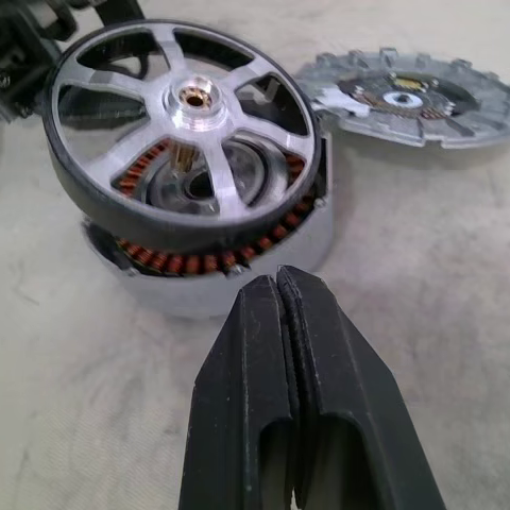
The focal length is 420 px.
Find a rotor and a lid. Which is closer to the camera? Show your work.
Rotor: pixel (181, 134), depth ≈ 12.2 cm
Lid: pixel (414, 99), depth ≈ 17.1 cm
Compare the depths: 12.2 < 17.1
Answer: rotor
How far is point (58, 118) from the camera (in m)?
0.12
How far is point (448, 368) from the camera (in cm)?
11.8
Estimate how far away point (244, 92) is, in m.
0.15
